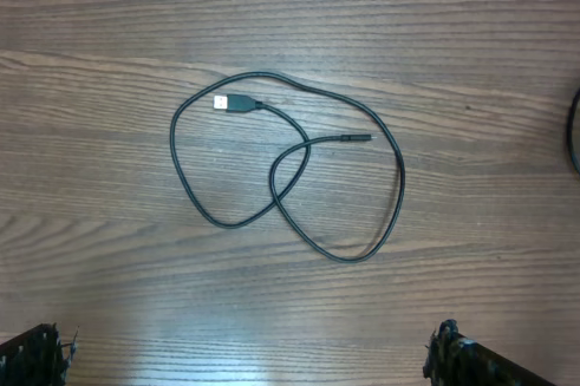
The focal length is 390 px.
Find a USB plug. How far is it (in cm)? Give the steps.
Location: (230, 102)
Edges: (214, 103), (261, 103)
Size in pixels = 261 - 214 = 47 px
Actual size ≈ 4.7 cm
Distance = focal length * actual size / size in pixels = 390 * 4.7 / 47 = 39.0 cm
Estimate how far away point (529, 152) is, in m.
0.406
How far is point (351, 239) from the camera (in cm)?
40.4
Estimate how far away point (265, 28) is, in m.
0.380
